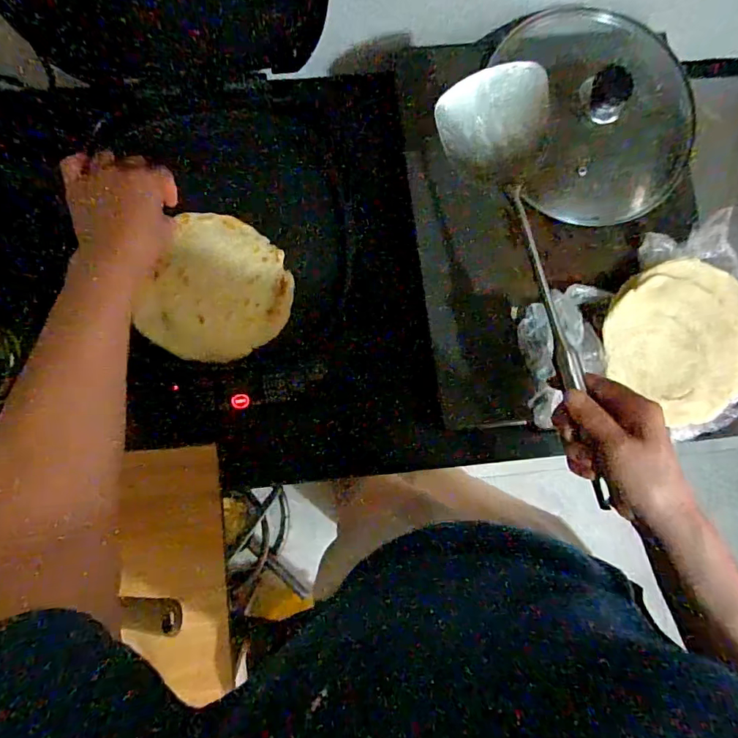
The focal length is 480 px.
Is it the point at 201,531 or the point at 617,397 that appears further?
the point at 201,531

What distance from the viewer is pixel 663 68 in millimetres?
566

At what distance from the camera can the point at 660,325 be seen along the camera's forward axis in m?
0.53

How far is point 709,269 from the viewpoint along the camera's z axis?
53.4 centimetres

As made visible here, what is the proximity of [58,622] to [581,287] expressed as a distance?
1.805 feet

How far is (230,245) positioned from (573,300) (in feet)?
1.28

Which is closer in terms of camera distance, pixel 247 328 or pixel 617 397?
pixel 617 397

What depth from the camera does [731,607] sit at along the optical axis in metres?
0.34

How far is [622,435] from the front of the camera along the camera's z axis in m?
0.37

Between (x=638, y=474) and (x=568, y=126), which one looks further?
(x=568, y=126)

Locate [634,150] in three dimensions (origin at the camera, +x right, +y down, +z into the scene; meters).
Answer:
(0.309, -0.255, 0.558)

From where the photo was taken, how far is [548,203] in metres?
0.56

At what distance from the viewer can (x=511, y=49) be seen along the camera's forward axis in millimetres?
543

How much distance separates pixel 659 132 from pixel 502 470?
1108 millimetres

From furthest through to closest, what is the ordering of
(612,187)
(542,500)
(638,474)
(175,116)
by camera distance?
1. (542,500)
2. (612,187)
3. (175,116)
4. (638,474)

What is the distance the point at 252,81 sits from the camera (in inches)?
20.66

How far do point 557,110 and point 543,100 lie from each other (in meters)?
0.15

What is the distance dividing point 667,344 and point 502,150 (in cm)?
28.9

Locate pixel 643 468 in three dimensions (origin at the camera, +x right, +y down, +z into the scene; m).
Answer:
(0.207, 0.075, 0.360)

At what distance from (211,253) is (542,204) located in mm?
386

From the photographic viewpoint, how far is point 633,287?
0.53 m

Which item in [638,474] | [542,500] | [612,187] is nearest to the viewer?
[638,474]

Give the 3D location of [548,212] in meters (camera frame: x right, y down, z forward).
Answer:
(0.210, -0.183, 0.560)
